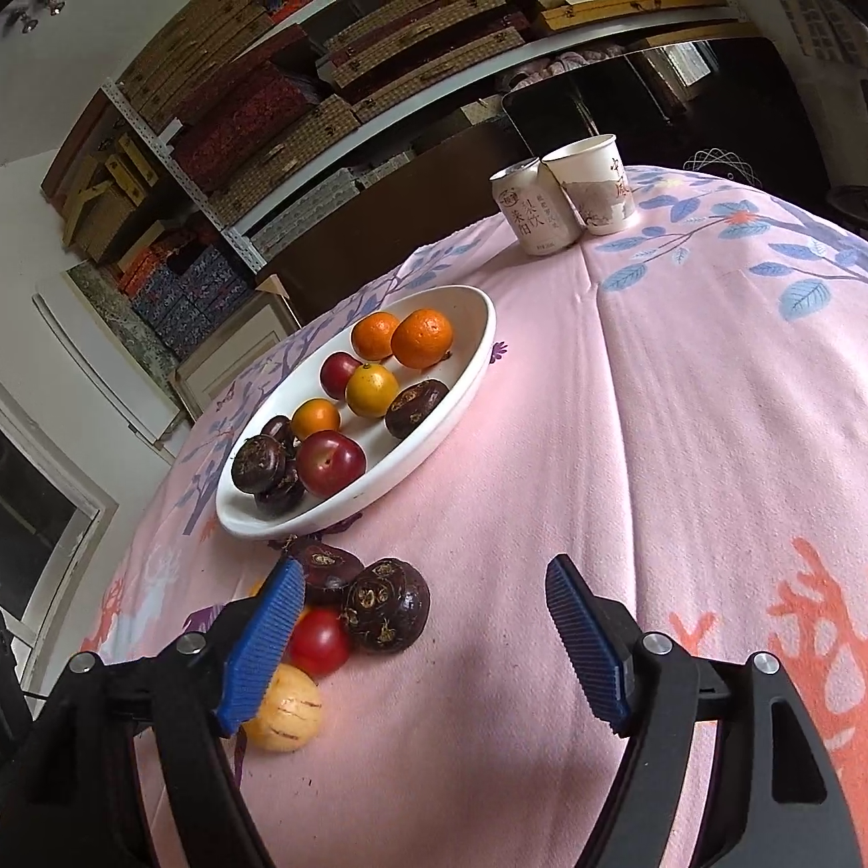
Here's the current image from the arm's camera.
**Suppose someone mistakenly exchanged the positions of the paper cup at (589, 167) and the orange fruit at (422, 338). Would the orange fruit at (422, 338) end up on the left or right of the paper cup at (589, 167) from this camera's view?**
right

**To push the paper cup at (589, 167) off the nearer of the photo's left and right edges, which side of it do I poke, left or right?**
left

